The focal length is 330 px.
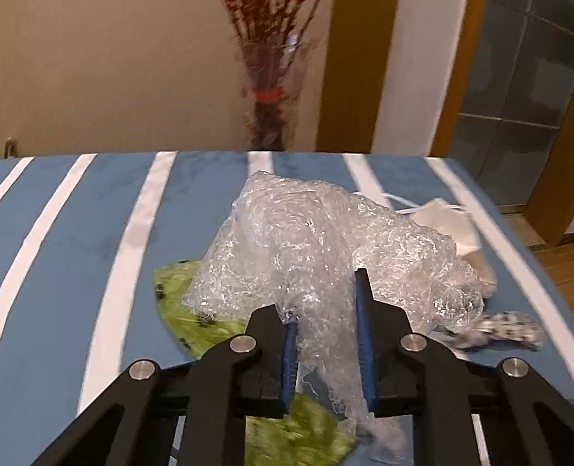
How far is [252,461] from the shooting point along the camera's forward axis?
0.17 metres

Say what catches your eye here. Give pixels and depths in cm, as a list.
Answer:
- blue white-striped tablecloth [60,235]: 30.1 cm

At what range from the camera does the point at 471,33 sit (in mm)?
669

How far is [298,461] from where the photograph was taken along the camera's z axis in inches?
6.60

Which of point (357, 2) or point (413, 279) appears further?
point (357, 2)

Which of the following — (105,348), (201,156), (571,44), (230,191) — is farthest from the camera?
(571,44)

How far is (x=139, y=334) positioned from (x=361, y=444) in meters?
0.18

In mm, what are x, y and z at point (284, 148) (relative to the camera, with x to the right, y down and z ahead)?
(-5, -141, 549)

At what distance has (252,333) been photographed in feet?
0.29

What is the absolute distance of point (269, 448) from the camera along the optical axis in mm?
173

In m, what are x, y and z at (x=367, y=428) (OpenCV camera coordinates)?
(0.047, 0.127, 0.183)

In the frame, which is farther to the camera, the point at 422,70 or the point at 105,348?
the point at 422,70

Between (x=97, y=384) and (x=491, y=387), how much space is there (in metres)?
0.24

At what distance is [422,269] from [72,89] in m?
0.95

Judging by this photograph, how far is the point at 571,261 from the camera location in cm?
130.0

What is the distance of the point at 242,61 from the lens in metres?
0.45

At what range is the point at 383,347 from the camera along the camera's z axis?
0.08 metres

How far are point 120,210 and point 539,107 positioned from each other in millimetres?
1663
